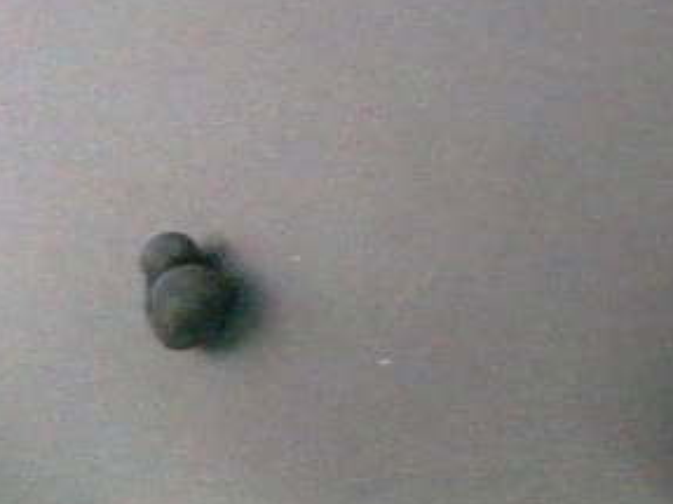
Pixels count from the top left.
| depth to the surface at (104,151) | 27.8 centimeters. |
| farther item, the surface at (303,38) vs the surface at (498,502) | The surface at (303,38). |
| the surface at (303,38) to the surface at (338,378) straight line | 7.8 centimeters. |
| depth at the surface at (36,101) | 30.7 centimeters. |
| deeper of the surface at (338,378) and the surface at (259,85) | The surface at (259,85). |
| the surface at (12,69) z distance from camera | 32.1 centimeters. |
